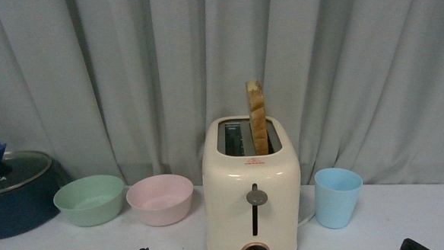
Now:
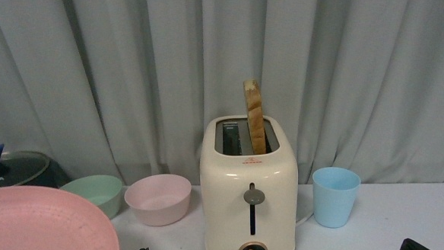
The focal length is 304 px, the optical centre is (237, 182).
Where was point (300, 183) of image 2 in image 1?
[302, 184]
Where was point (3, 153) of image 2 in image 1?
[5, 153]
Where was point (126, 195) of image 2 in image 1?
[128, 195]
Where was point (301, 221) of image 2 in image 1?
[303, 222]
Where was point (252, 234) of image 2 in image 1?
[255, 235]
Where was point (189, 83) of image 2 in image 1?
[192, 83]
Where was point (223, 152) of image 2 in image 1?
[226, 152]
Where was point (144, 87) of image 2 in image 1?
[146, 87]
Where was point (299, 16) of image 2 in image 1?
[302, 17]
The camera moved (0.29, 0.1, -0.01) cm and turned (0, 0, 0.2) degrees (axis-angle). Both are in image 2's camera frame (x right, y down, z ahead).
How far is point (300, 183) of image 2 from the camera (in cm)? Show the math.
In image 1: (302, 184)
Lens distortion: small
With the camera's turn undone = (302, 184) rotated by (0, 0, -0.2) degrees = (302, 184)
Disparity in x = 302 - 300 = 2 px, too small to triangulate
Depth ≈ 60.6 cm
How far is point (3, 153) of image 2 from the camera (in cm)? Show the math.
In image 1: (5, 153)
Lens distortion: small
With the camera's turn undone = (5, 153) rotated by (0, 0, -0.2) degrees = (5, 154)
Disparity in x = 5 - 3 = 2 px, too small to triangulate
Depth ≈ 56.5 cm
